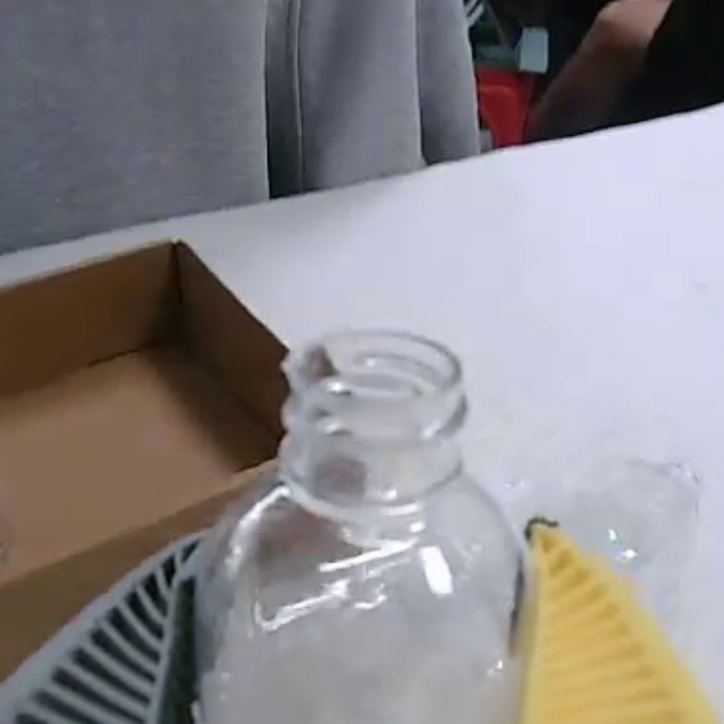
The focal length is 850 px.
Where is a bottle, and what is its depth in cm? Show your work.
Position in the image: (361, 590)
Edge pixels: (195, 596), (519, 604)
Span in the image = sqrt((519 - 195)^2 + (604 - 596)^2) = 324 px
Physical span: about 4.2 cm
Distance from the camera = focal length * physical span / span in the image = 850 * 4.2 / 324 = 11.0 cm
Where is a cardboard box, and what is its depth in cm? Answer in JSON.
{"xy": [127, 381], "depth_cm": 42.6}
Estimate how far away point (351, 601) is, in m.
0.10
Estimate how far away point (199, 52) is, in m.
0.44
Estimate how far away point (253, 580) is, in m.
0.11
